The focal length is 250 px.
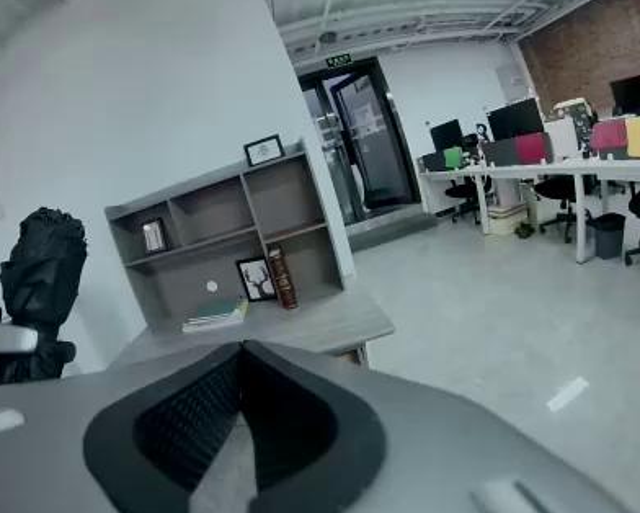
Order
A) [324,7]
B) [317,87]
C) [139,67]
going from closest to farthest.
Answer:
1. [139,67]
2. [324,7]
3. [317,87]

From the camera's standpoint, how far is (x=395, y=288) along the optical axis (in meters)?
2.509

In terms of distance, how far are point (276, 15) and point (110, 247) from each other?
2.877 meters

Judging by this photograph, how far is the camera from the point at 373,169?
13.207ft

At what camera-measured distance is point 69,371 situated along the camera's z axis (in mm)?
797

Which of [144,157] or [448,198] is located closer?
[144,157]

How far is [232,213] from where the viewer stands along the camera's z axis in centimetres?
101.8

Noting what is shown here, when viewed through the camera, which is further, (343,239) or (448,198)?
(448,198)

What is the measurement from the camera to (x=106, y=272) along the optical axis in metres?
0.974

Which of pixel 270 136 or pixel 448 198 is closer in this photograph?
pixel 270 136

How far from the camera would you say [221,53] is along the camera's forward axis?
0.817 m

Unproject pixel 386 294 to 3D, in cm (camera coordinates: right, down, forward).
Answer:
(63.4, 36.7, 244.4)

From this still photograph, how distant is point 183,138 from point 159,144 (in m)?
0.126

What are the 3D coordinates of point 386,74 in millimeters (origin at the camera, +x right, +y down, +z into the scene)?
(1243, -2861, 3479)

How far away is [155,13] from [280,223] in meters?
1.257

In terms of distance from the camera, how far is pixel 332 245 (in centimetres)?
100.6

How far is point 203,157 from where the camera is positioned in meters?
0.926

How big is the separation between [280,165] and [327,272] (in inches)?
20.58

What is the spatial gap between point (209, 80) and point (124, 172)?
23.64 inches

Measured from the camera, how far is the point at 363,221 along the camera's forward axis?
4.045m

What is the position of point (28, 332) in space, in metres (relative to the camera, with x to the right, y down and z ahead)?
(-0.267, 0.089, 0.128)

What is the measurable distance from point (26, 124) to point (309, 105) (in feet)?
12.179

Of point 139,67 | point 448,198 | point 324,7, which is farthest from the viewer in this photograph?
point 448,198
